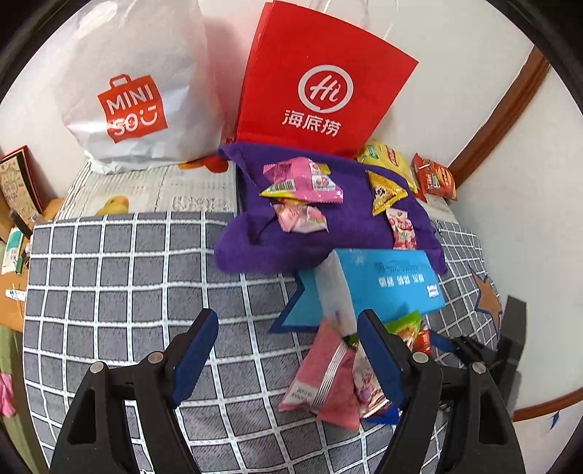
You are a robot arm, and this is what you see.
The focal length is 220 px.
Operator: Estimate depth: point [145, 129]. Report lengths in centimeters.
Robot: 21.9 cm
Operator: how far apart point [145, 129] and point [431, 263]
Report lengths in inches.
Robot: 19.2 in
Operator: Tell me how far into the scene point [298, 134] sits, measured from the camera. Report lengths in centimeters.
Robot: 33.2 cm
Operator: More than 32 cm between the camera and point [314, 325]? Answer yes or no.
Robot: no
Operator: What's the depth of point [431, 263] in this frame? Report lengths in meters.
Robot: 0.331 m
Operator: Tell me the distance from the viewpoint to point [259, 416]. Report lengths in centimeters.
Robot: 16.4 cm
